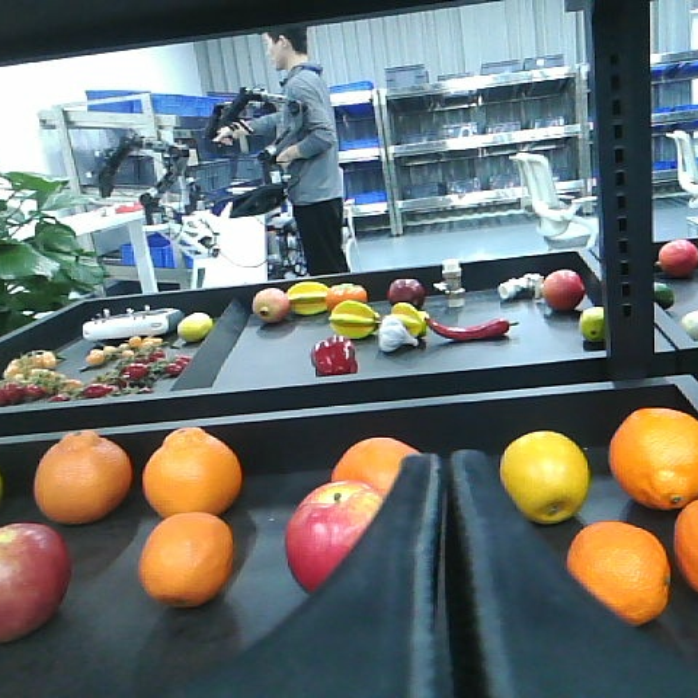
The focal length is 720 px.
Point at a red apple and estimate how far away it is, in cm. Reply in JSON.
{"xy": [23, 560], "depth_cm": 58.5}
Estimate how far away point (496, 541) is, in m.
0.09
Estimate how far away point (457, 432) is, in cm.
82.2
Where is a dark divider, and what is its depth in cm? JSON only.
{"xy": [365, 636], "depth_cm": 6.7}
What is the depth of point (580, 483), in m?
0.65
